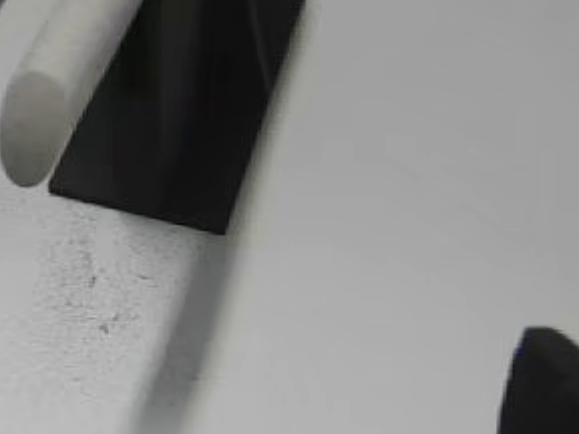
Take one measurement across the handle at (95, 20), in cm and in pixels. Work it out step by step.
True span ~ 2.1 cm
Edge pixels: (58, 1), (124, 36)
Apparent span = sqrt((124 - 58)**2 + (36 - 1)**2) = 75 px
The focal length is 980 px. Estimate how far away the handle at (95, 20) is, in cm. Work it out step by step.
Depth = focal length * true span / apparent span = 980 * 2.1 / 75 = 27.4 cm
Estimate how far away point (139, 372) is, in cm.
37.3
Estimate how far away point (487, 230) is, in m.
0.423
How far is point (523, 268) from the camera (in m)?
0.412
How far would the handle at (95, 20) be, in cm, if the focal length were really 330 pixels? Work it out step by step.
Depth = focal length * true span / apparent span = 330 * 2.1 / 75 = 9.2 cm
